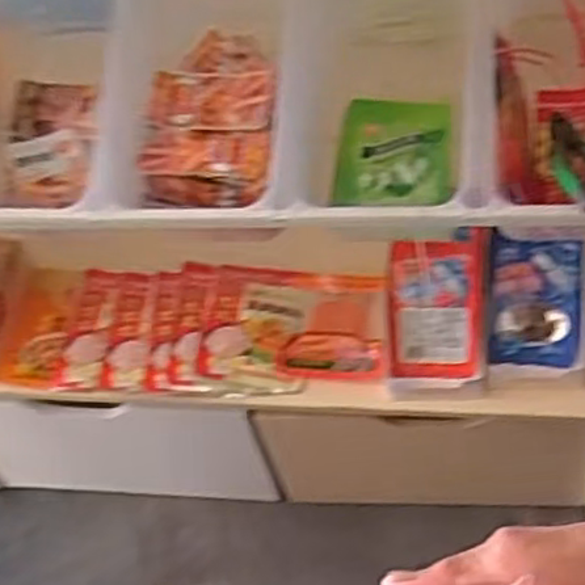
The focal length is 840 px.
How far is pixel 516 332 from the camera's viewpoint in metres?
1.062

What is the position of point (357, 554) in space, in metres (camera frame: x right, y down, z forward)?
(0.101, 0.410, 1.278)

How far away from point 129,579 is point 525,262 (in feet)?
2.681

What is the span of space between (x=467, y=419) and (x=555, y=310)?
182 millimetres

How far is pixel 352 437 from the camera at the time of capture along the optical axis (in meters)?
1.203

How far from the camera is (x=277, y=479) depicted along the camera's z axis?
1.321 m

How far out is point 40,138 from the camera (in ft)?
3.636

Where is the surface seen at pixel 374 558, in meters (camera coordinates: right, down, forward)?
(0.127, 0.413, 1.268)

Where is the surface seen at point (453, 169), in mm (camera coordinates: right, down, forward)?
(189, -142, 996)

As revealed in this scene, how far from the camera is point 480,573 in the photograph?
0.341 meters

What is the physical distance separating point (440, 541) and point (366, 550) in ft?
0.382

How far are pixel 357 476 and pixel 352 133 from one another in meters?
0.556

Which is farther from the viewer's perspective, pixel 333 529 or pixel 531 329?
pixel 333 529

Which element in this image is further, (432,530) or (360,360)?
(432,530)

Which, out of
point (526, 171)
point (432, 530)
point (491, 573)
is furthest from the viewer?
point (432, 530)

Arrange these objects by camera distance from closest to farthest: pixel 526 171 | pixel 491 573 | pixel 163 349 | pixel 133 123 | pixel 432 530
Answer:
pixel 491 573
pixel 526 171
pixel 133 123
pixel 163 349
pixel 432 530

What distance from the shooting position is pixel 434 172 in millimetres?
970

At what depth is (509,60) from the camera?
885mm

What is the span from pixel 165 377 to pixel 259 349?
12.8 centimetres

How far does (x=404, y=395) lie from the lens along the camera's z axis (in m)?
1.064

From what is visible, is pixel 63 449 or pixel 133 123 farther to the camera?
pixel 63 449

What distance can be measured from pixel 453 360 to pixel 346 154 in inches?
11.44

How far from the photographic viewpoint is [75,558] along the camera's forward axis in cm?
139.7
